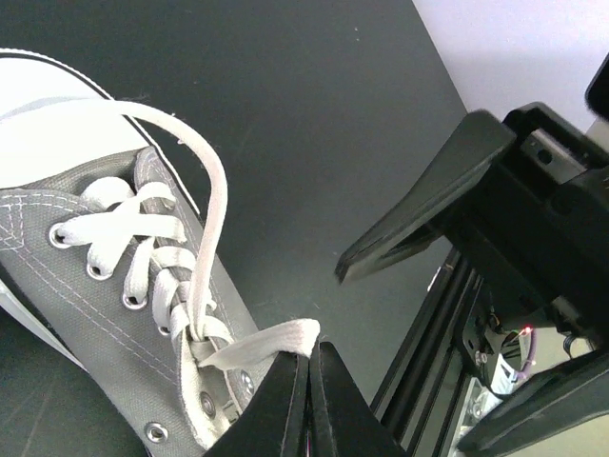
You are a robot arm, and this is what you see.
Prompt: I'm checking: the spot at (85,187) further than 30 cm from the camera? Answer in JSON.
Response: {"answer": false}

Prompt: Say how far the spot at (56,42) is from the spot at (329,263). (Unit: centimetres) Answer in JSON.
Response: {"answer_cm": 21.0}

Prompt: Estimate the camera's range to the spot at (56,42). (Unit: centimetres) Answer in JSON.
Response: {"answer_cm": 18.6}

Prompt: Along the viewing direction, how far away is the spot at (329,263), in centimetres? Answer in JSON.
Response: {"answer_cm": 28.2}

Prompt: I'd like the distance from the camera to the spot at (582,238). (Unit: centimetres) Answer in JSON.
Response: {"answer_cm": 13.1}

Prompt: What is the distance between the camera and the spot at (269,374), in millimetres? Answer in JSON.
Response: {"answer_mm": 72}

